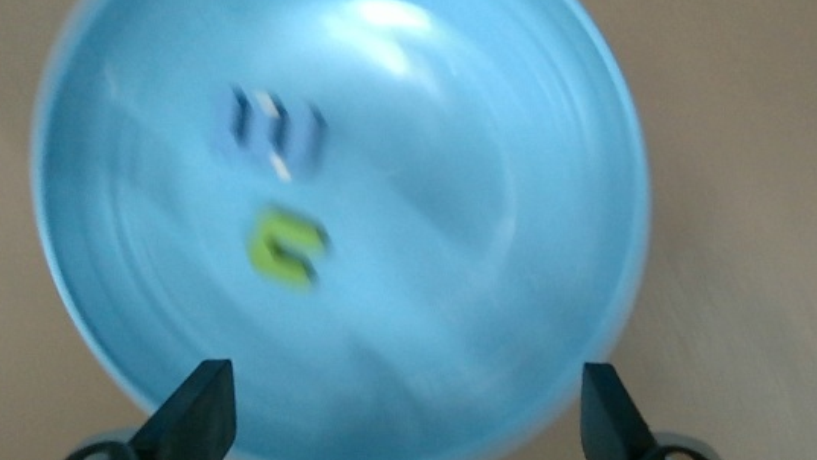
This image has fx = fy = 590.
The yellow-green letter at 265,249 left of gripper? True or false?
True.
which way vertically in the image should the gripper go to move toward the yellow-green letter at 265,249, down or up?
up
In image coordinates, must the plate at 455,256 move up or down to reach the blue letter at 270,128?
up
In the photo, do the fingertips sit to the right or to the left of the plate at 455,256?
left
